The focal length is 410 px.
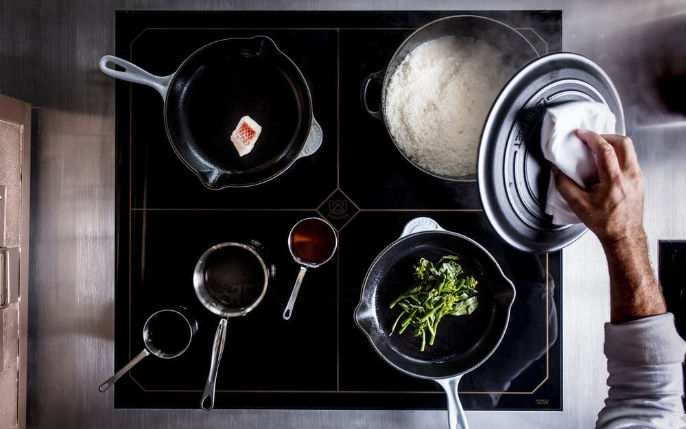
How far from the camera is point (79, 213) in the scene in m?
1.02

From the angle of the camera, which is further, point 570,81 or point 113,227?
point 113,227

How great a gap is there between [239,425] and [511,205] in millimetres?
824

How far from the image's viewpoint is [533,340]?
3.29 ft

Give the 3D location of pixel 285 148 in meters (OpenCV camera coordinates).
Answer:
(-0.14, -0.16, 0.98)

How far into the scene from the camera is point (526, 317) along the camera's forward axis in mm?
1003

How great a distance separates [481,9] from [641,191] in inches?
21.7

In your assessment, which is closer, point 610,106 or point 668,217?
point 610,106

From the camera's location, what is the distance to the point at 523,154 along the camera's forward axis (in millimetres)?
783

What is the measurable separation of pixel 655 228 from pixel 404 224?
2.05ft

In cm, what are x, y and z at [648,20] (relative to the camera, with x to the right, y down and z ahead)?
(75, -47, 101)

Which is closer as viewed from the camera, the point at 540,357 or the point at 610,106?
the point at 610,106

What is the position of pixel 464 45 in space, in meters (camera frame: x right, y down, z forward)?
(0.27, -0.38, 0.92)

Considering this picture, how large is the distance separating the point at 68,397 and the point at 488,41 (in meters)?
1.32

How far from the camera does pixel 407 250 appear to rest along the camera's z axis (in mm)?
956

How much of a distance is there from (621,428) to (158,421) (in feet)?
3.33

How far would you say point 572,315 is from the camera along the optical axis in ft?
3.30

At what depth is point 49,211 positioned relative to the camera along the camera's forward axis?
1025 millimetres

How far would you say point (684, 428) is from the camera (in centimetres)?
77

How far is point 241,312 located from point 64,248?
1.63 ft

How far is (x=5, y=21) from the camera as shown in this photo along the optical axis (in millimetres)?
1022
